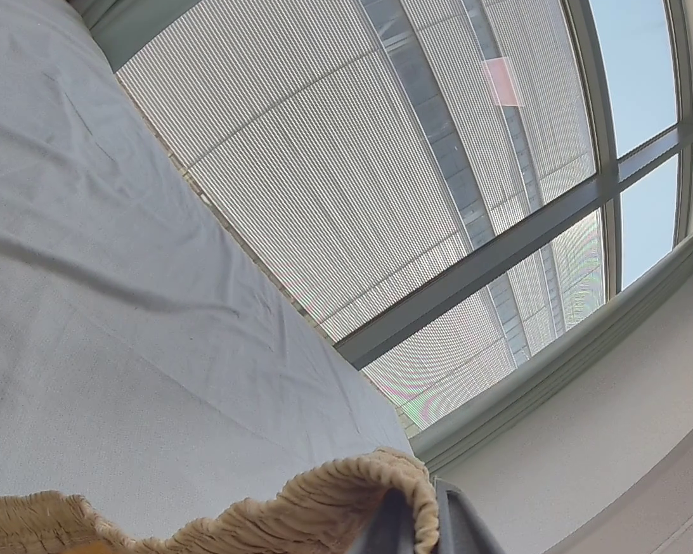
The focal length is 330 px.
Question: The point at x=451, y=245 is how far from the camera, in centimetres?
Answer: 141.3cm

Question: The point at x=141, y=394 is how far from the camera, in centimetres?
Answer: 34.7cm

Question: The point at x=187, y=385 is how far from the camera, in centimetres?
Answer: 43.3cm

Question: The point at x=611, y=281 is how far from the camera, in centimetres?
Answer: 167.0cm

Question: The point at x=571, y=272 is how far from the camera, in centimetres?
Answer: 157.2cm

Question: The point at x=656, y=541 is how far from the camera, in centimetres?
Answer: 112.6cm

